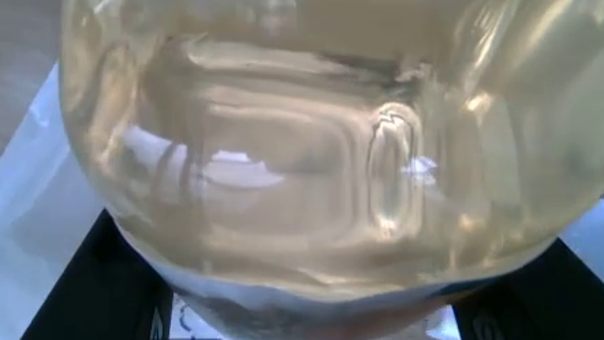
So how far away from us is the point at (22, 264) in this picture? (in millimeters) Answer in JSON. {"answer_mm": 268}
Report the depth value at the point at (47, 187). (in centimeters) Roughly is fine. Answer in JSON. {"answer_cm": 28}
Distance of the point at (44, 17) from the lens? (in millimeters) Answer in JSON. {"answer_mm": 417}
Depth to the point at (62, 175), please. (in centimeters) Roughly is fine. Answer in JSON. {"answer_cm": 28}
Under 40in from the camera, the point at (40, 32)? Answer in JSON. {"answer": true}
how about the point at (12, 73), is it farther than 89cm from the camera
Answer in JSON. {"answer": false}
